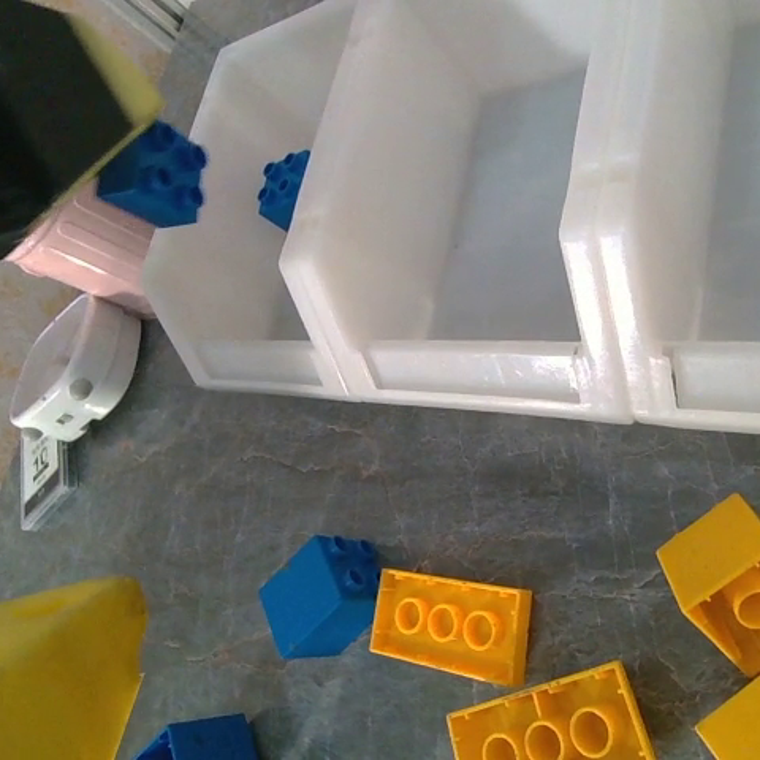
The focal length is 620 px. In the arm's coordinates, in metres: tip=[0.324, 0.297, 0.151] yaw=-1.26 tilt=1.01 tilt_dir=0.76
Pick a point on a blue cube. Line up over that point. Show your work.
Blue cube: pixel (282, 174)
Where the gripper would land: (699, 626)
Gap right in the picture ≈ -0.170 m
Gap up in the picture ≈ 0.228 m
Picture right, in the arm's axes = (cos(yaw), sin(yaw)) = (cos(-1.26), sin(-1.26)) = (0.306, -0.952)
Picture up, in the arm's axes = (-sin(yaw), cos(yaw)) = (0.952, 0.306)
Move = gap right × picture right + gap up × picture up = -0.170 × (0.306, -0.952) + 0.228 × (0.952, 0.306) = (0.165, 0.232) m
Goal = tip + move = (0.324, 0.297) + (0.165, 0.232) = (0.489, 0.529) m
Length of the move = √(0.165² + 0.232²) = 0.285 m
Already lined up (within 0.02 m)? 0.285 ≥ 0.02, so no
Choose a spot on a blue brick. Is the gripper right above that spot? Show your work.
Blue brick: pixel (317, 600)
Where the gripper would land: (699, 626)
Gap right in the picture ≈ -0.135 m
Gap up in the picture ≈ 0.011 m
Picture right, in the arm's axes = (cos(yaw), sin(yaw)) = (cos(-1.26), sin(-1.26)) = (0.306, -0.952)
Picture up, in the arm's axes = (-sin(yaw), cos(yaw)) = (0.952, 0.306)
Move = gap right × picture right + gap up × picture up = -0.135 × (0.306, -0.952) + 0.011 × (0.952, 0.306) = (-0.031, 0.132) m
Goal = tip + move = (0.324, 0.297) + (-0.031, 0.132) = (0.293, 0.429) m
Length of the move = √((-0.031)² + 0.132²) = 0.136 m
Lined up (within 0.02 m)? 0.136 ≥ 0.02, so no
